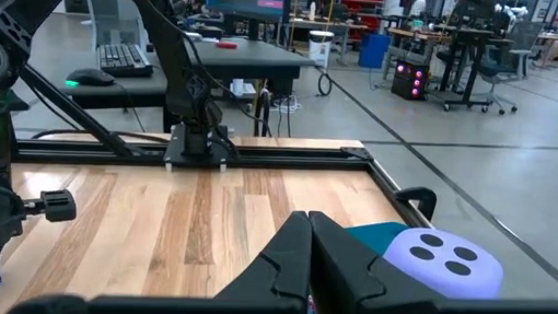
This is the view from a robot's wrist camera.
Tell me the distance from the viewpoint to the spot at pixel (549, 157). Answer in inches.
=> Depth: 131.6 inches.
Find the distance between the purple die near (443, 262) and the camera. Answer in inches.
=> About 10.4 inches from the camera.
I'd like the distance from the camera to the spot at pixel (288, 313). Answer in inches.
=> About 1.4 inches from the camera.
Can you see whether the spot at pixel (258, 178) or the spot at pixel (530, 190) is farther from the camera?
=> Farther: the spot at pixel (530, 190)
Report the depth value at the spot at pixel (303, 65). Answer in inches.
=> About 46.7 inches.
